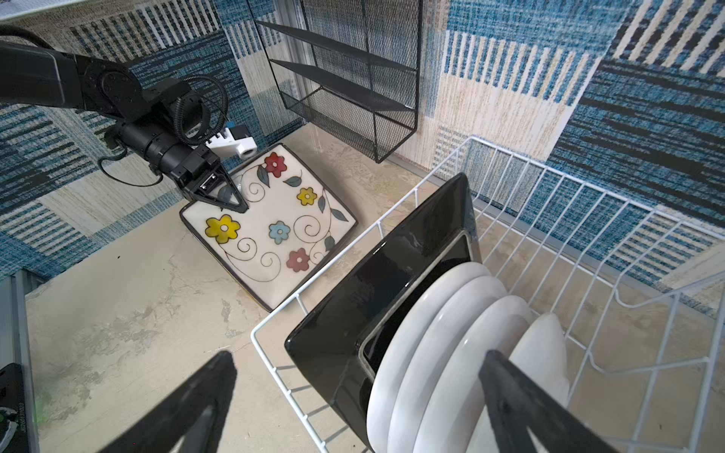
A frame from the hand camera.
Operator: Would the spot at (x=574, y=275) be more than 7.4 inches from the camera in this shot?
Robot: yes
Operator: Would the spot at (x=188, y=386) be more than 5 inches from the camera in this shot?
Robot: no
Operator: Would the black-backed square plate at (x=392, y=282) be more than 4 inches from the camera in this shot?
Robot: yes
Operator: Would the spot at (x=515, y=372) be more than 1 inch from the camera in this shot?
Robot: yes
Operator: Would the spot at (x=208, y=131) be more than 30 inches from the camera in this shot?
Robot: no
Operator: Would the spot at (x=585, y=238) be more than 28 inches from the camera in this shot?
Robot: no
